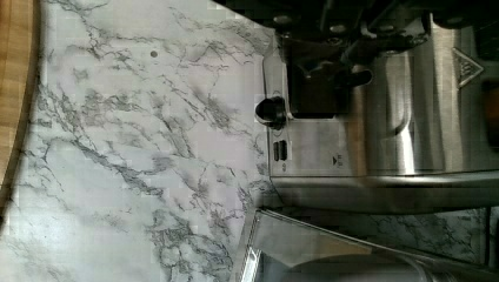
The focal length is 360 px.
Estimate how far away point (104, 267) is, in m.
0.303
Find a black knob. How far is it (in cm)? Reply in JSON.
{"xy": [271, 108], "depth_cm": 29.2}
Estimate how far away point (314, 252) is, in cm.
20.6
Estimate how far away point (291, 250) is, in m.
0.226
